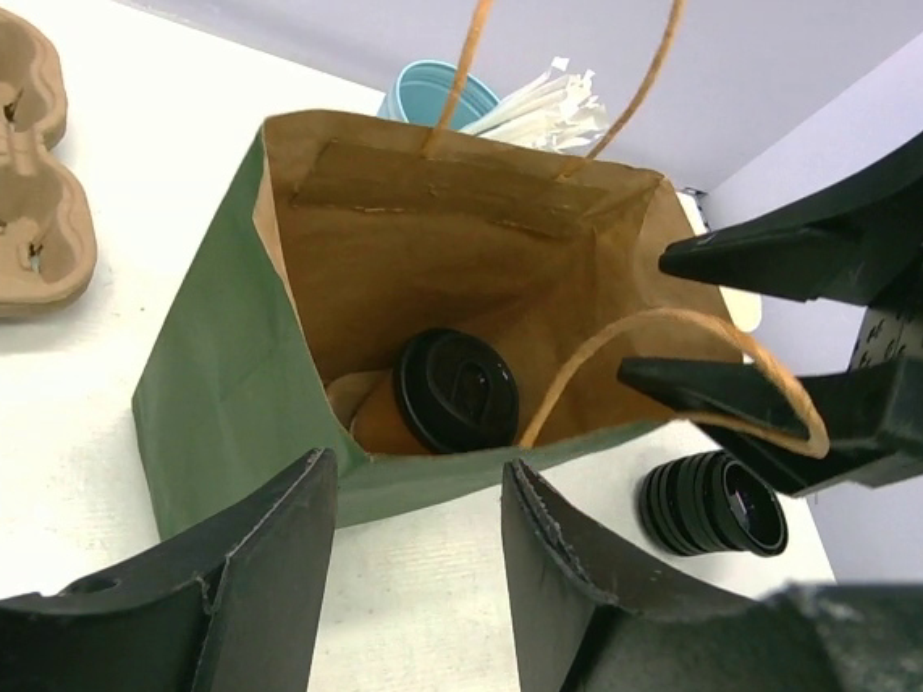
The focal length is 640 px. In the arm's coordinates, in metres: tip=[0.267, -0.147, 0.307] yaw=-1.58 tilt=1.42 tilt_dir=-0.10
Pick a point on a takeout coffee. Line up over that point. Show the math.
Takeout coffee: at (455, 388)
Going straight down, the gripper lands at: (176, 629)
Offset right in the image ≈ 0.106 m
Offset up in the image ≈ 0.128 m
Image right, in the arm's axes = (cos(yaw), sin(yaw)) = (cos(-1.58), sin(-1.58)) = (-0.009, -1.000)
Image up, in the arm's axes = (-sin(yaw), cos(yaw)) = (1.000, -0.009)
Move = offset right × image right + offset up × image up = 0.106 × (-0.009, -1.000) + 0.128 × (1.000, -0.009) = (0.127, -0.107) m
Goal = tip + move = (0.267, -0.147) + (0.127, -0.107) = (0.394, -0.254) m
Distance to move = √(0.127² + (-0.107)²) = 0.166 m
Already lined up (within 0.02 m)? 0.166 ≥ 0.02, so no
